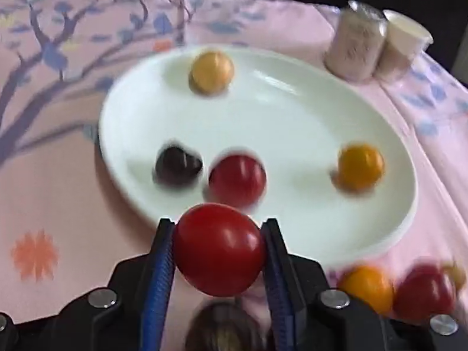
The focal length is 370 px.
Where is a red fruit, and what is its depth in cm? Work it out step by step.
Location: (237, 179)
Edges: (208, 180), (266, 180)
Size in pixels = 266 - 208 = 58 px
Physical size ≈ 3.7 cm
Distance = focal length · physical size / size in pixels = 370 · 3.7 / 58 = 23.6 cm
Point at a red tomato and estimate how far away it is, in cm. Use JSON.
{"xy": [217, 243], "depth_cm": 10.4}
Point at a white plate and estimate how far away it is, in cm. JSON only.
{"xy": [282, 110], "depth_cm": 35.2}
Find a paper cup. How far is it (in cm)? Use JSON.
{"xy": [407, 38], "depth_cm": 40.5}
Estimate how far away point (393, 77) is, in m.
0.448
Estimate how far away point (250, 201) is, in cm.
23.5
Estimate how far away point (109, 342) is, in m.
0.066
